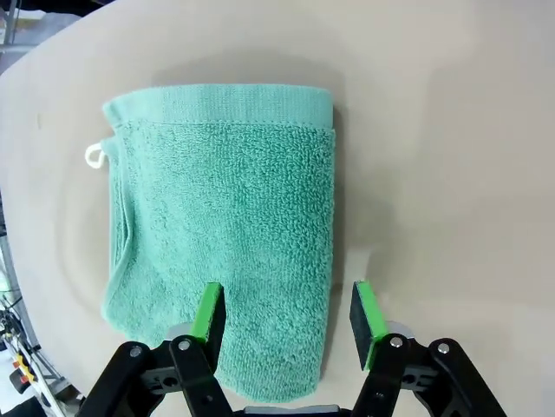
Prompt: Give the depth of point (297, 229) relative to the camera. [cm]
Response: 14.3 cm

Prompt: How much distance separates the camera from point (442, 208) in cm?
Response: 13.4 cm

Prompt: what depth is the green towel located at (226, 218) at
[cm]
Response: 14.4 cm

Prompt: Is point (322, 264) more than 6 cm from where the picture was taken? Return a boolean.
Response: True

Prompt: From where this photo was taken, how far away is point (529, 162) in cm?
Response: 10.9 cm

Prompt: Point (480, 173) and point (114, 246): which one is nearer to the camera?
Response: Point (480, 173)

